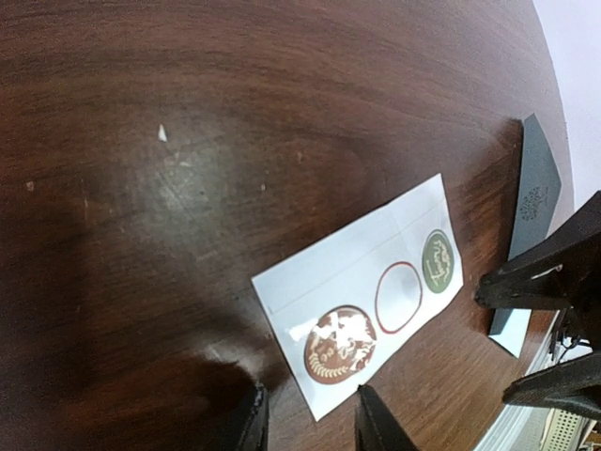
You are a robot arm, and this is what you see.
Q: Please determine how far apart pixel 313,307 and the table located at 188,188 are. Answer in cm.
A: approx. 5.8 centimetres
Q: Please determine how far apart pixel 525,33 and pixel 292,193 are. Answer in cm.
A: approx. 48.4 centimetres
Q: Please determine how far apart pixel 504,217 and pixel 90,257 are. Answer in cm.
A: approx. 25.9 centimetres
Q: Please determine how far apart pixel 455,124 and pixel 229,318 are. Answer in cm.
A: approx. 16.3 centimetres
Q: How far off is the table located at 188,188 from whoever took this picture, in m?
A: approx. 0.083 metres
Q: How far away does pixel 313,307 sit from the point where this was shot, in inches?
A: approx. 4.3 inches
